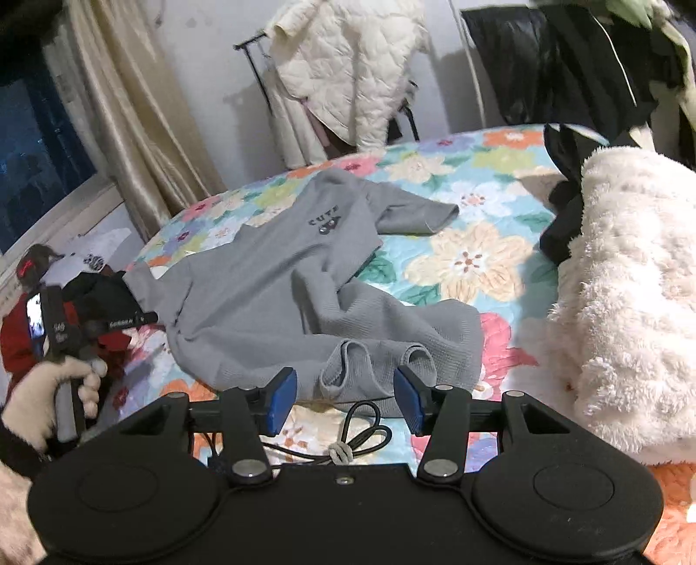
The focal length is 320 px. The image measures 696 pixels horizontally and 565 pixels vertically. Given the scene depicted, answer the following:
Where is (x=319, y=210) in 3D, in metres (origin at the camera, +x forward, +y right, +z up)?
(0.566, -0.044, 0.167)

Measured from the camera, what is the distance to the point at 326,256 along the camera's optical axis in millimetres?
459

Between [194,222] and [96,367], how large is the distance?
0.69 metres

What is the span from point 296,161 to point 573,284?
109.4 centimetres

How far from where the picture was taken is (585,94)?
668mm

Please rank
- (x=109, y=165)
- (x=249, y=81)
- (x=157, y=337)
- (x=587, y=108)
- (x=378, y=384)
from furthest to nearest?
(x=249, y=81) > (x=109, y=165) > (x=587, y=108) > (x=157, y=337) > (x=378, y=384)

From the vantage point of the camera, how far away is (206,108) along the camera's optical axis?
4.403 ft

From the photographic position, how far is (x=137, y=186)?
103.9 centimetres

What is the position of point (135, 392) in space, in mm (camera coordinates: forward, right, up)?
(411, -318, -136)

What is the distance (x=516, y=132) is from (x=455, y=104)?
63.4cm

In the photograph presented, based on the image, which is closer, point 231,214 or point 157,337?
point 157,337

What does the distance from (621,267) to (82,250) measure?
116.4cm

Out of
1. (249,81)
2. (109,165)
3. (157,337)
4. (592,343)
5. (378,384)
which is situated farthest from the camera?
(249,81)

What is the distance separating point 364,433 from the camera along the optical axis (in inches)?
10.31

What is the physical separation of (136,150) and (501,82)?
4.486ft

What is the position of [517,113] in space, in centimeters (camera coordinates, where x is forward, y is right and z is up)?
(82.8, 57.6, 63.1)

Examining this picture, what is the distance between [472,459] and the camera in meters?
0.23

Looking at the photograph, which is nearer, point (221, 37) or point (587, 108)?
point (587, 108)

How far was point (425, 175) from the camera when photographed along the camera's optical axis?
58.4 cm

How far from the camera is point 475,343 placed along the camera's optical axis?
29.0 cm

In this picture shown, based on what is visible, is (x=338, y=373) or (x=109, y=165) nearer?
(x=338, y=373)

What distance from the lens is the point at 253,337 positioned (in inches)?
15.28

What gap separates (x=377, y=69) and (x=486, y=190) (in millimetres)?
588
